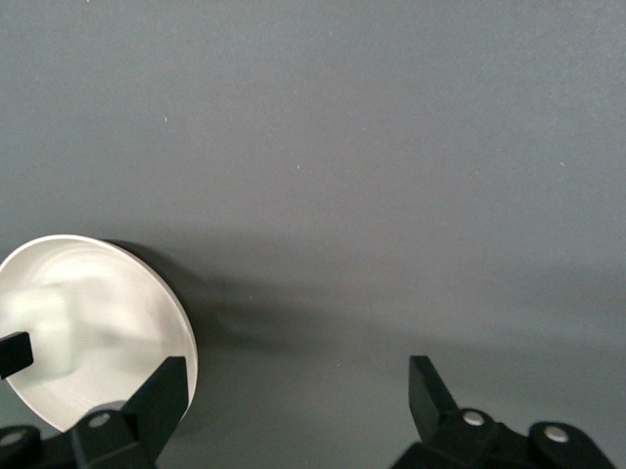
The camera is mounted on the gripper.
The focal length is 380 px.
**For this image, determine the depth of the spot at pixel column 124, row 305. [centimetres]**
32.5

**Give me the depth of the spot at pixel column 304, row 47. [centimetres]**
25.8

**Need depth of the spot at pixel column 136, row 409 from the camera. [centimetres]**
11.5

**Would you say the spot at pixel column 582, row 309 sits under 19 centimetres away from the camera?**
no

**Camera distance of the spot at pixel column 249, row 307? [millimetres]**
312

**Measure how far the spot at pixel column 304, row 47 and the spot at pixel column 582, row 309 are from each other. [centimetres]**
26.9

